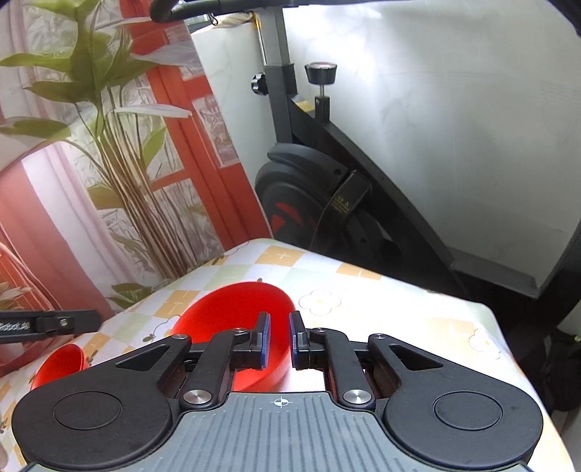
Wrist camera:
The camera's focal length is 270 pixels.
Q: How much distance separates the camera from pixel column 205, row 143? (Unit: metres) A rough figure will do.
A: 0.48
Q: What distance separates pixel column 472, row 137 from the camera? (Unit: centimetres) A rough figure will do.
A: 45
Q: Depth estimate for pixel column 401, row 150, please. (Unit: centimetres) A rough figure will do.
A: 63
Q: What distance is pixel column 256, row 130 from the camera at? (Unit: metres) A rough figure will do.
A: 0.85
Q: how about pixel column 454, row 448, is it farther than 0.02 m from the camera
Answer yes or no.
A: Yes
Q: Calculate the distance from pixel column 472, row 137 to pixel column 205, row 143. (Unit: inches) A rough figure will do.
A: 23
